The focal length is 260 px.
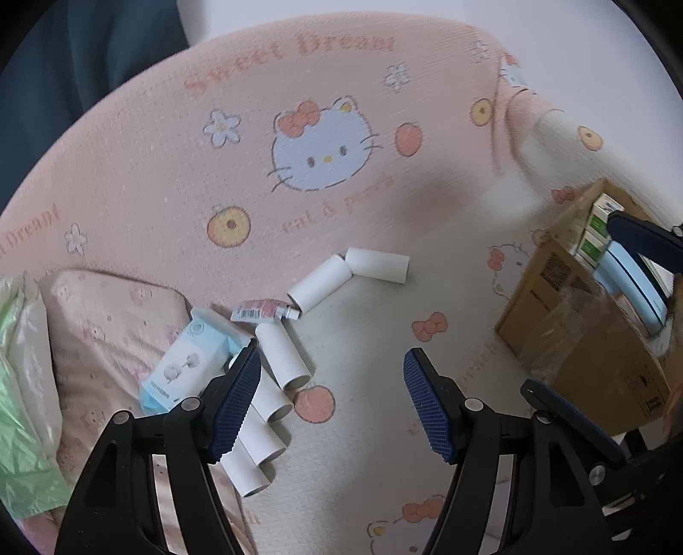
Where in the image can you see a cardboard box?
(576,342)

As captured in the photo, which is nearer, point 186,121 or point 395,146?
point 186,121

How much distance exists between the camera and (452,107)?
16.37 inches

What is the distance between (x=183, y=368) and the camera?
27.3cm

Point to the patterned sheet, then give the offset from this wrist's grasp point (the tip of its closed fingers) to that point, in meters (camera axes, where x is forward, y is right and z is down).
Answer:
[171,171], offset (0.147, -0.224, -0.187)

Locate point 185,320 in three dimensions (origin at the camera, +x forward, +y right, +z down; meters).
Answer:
(0.366, -0.242, 0.059)

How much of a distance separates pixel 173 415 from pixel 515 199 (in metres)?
0.65

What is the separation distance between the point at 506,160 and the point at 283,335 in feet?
1.95

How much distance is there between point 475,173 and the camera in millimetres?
494

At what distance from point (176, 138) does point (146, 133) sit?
4.6cm

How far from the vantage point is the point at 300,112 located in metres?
0.33

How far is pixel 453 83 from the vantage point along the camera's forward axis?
0.38 metres

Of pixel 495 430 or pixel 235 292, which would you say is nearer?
pixel 495 430

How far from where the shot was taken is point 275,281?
0.41 m

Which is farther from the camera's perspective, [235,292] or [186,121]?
[235,292]

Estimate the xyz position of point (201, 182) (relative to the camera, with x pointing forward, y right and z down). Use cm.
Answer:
(30.7, -18.7, -14.0)

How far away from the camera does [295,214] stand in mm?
396

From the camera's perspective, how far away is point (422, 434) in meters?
0.28

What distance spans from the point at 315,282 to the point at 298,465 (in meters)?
0.27
